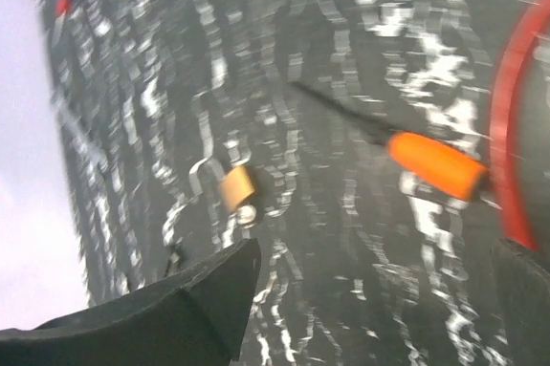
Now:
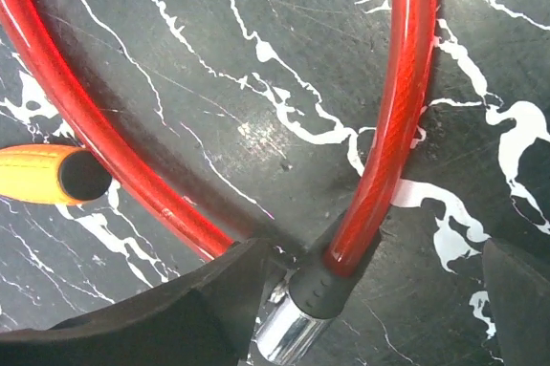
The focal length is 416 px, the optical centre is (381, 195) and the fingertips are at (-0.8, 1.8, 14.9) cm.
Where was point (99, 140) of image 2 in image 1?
[501, 169]
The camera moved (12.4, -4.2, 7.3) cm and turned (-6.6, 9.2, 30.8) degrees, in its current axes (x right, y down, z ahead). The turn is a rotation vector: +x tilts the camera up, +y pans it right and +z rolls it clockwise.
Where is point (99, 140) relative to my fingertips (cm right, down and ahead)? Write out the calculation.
In image 1: (501, 169)
Lens distortion: small
Without the rotation = (501, 169) rotated by (6.6, -9.2, -30.8) degrees = (394, 84)
Shift in x = 394 − 99 = 295 px
Pixels from centre = 394 − 381 = 13 px
Depth = (focal length × move right − pixels from centre × move ahead) / shift = (416 × 12.4 − 13 × 7.3) / 295 = (5158.4 − 94.9) / 295 = 5063.5 / 295 = 17.2 cm
Right of the camera = (x − centre x) × depth / focal length = (99 − 381) × 17.2 / 416 = -11.7 cm
Down from the camera = (y − centre y) × depth / focal length = (140 − 195) × 17.2 / 416 = -2.3 cm
From the fingertips = (right, down, depth) − fingertips = (-11.7, -2.3, 17.2) − (-0.8, 1.8, 14.9) = (-10.9, -4.1, 2.3) cm
If I closed now, would that point be between the fingertips? no
